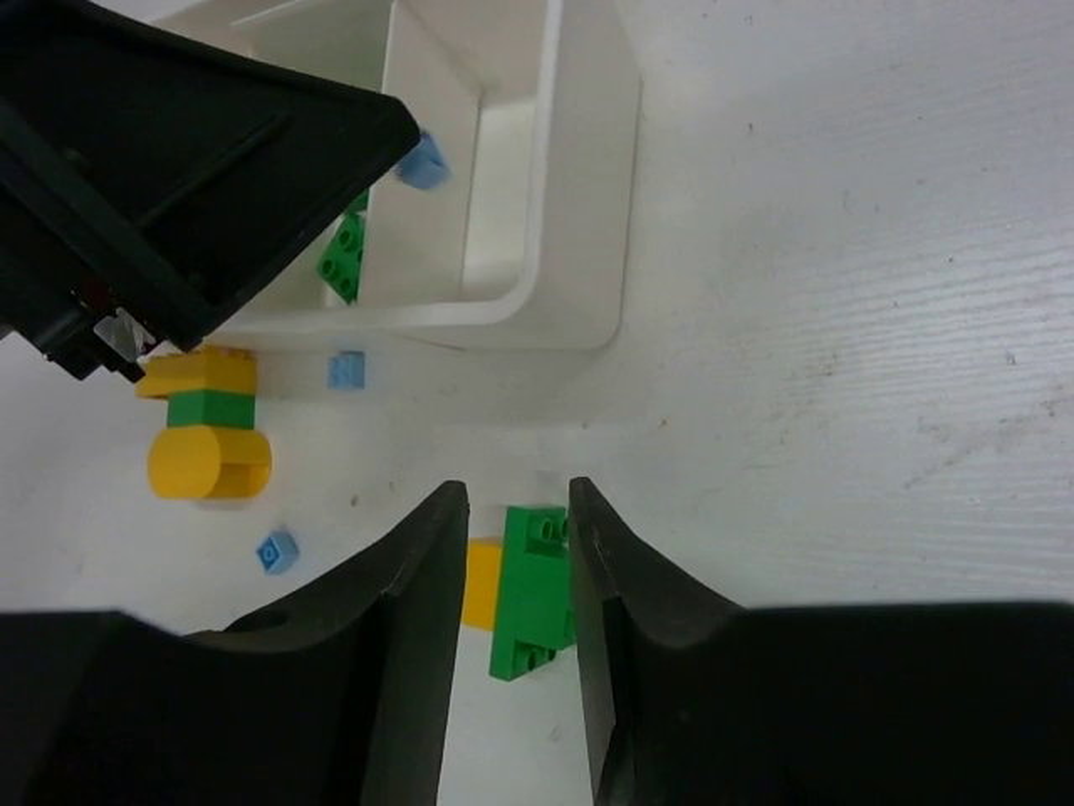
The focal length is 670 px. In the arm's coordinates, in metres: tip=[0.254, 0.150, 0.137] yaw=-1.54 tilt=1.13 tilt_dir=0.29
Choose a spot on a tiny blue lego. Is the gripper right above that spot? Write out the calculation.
Tiny blue lego: at (423, 168)
Spot straight below the gripper: (681, 508)
Error right in the image: about -0.047 m
Error up in the image: about 0.105 m
Image right, in the arm's axes = (cos(yaw), sin(yaw)) = (cos(-1.54), sin(-1.54)) = (0.031, -1.000)
Image up, in the arm's axes = (-sin(yaw), cos(yaw)) = (1.000, 0.031)
Move = error right * image right + error up * image up = -0.047 * (0.031, -1.000) + 0.105 * (1.000, 0.031) = (0.104, 0.050) m
Target = tip + move = (0.254, 0.150) + (0.104, 0.050) = (0.358, 0.200) m
Distance to move = sqrt(0.104^2 + 0.050^2) = 0.115 m
Lined up (within 0.02 m)? 0.115 >= 0.02, so no
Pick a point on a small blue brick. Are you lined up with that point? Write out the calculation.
Small blue brick: at (277, 553)
Spot straight below the gripper: (681, 508)
Error right in the image: about -0.208 m
Error up in the image: about -0.017 m
Image right, in the arm's axes = (cos(yaw), sin(yaw)) = (cos(-1.54), sin(-1.54)) = (0.031, -1.000)
Image up, in the arm's axes = (-sin(yaw), cos(yaw)) = (1.000, 0.031)
Move = error right * image right + error up * image up = -0.208 * (0.031, -1.000) + (-0.017) * (1.000, 0.031) = (-0.023, 0.207) m
Target = tip + move = (0.254, 0.150) + (-0.023, 0.207) = (0.231, 0.357) m
Distance to move = sqrt((-0.023)^2 + 0.207^2) = 0.208 m
Lined up (within 0.02 m)? 0.208 >= 0.02, so no
